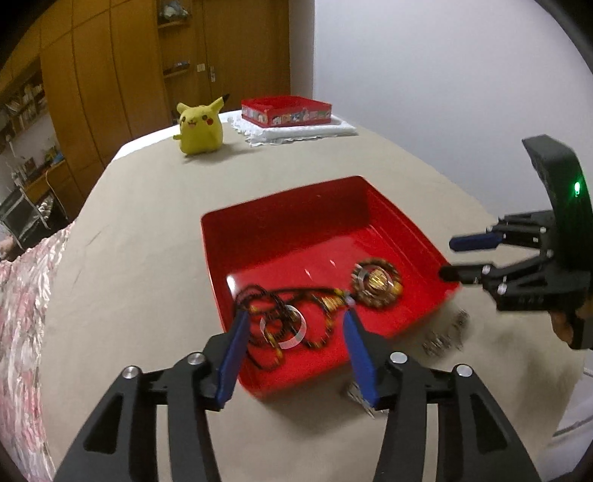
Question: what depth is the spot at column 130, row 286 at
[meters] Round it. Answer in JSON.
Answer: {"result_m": 0.28}

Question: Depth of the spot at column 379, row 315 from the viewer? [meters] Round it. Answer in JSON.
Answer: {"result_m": 0.26}

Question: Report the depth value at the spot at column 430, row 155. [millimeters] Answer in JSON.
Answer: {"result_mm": 1073}

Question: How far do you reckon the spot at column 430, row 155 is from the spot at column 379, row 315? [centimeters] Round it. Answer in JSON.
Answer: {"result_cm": 119}

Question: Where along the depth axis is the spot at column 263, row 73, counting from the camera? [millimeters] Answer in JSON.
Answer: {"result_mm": 2072}

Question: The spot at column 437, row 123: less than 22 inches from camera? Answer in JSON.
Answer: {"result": false}

